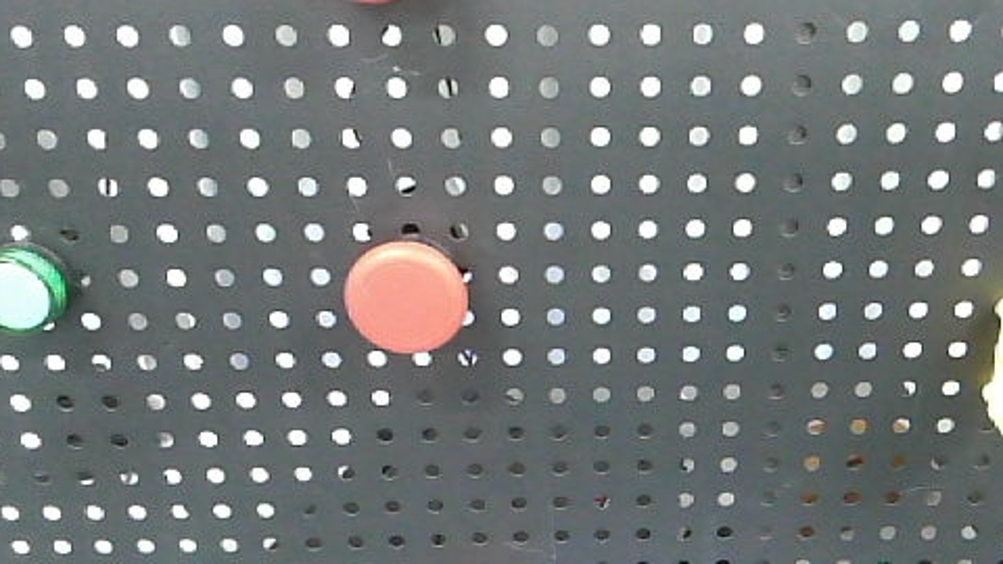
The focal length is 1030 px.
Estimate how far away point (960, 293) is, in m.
0.358
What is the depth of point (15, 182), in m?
0.331
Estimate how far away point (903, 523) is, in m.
0.399
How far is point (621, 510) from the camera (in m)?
0.394
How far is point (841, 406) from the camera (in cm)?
37.5
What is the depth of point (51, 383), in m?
0.364
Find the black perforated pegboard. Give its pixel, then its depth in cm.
(707, 362), 36.6 cm
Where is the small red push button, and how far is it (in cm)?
(404, 297), 32.6 cm
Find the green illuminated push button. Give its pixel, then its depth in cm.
(19, 289), 33.3 cm
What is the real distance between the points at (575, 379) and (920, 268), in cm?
12.5
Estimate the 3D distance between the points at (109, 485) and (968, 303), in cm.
32.0
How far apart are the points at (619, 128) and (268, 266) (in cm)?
12.6
